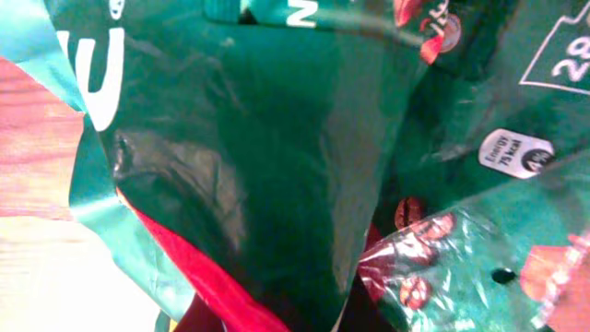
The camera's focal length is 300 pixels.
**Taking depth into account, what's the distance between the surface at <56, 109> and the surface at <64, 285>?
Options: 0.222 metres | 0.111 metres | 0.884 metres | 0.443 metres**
0.111 metres

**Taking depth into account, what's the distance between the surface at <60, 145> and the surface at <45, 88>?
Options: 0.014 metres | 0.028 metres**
0.028 metres

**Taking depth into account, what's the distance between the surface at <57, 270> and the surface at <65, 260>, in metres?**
0.011 metres

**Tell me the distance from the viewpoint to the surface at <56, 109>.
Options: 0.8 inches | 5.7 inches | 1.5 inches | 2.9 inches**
5.7 inches

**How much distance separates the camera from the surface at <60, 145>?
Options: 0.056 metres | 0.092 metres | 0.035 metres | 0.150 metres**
0.150 metres

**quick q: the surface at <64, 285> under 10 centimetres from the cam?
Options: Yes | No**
No

